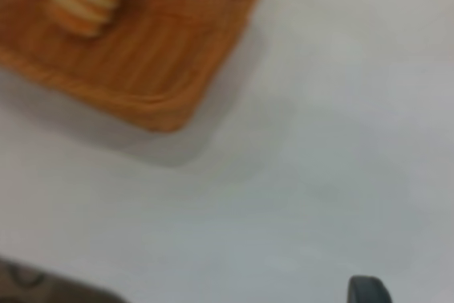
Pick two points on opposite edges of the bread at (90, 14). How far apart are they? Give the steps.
Real size ≈ 6.9 cm
Opposite edges: (48, 14), (113, 14)
Size in the image = 113 − 48 = 65 px
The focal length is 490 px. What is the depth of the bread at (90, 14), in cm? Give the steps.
Depth = focal length × real size ÷ size in the image = 490 × 6.9 ÷ 65 = 52.0 cm
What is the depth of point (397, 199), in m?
0.47
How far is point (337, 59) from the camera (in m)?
0.54
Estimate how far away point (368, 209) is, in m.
0.46
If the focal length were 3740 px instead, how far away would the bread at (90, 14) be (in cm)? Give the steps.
Depth = focal length × real size ÷ size in the image = 3740 × 6.9 ÷ 65 = 397.0 cm
